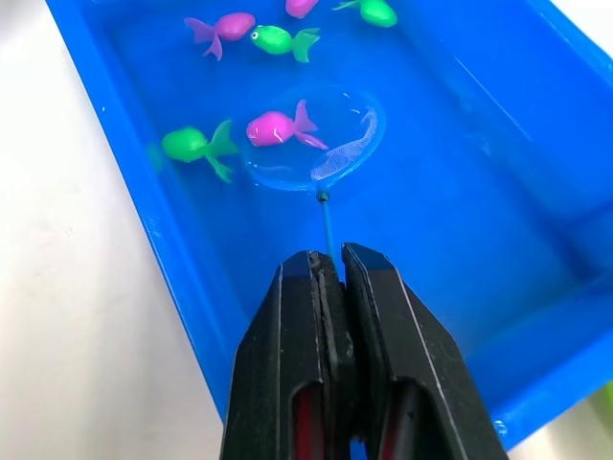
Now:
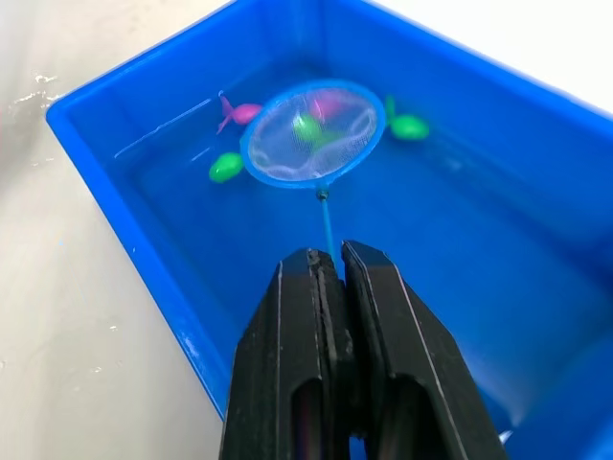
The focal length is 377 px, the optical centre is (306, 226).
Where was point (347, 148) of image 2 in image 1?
moved
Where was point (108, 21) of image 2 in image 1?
out of view
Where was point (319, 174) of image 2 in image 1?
moved
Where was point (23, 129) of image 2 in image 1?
out of view
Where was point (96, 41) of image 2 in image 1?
out of view
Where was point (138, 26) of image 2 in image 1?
out of view
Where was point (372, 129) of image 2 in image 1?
moved
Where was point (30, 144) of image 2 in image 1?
out of view
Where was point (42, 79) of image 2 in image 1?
out of view
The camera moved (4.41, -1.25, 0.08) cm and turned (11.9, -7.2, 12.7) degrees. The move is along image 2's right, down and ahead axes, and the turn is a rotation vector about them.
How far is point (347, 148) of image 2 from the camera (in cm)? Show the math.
Match in image 1: it moved, so can't triangulate
Depth ≈ 17.9 cm
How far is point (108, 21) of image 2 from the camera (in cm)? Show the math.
Match in image 1: out of view, so can't triangulate
Depth ≈ 40.4 cm
